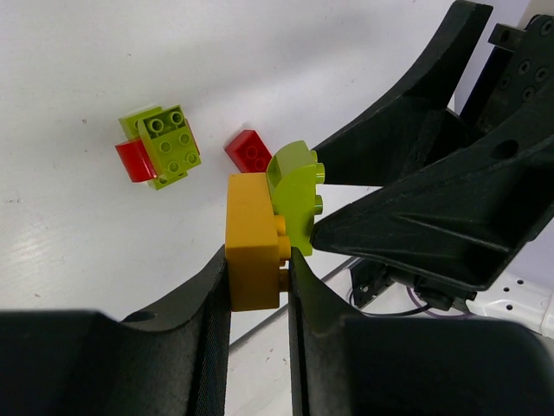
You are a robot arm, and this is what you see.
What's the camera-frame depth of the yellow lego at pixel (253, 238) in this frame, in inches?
4.8
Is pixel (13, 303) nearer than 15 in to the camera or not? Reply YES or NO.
YES
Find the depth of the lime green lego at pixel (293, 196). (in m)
0.144
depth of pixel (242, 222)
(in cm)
13.0
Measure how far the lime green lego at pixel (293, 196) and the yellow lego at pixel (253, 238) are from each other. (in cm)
3.2
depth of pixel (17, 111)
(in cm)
23.4
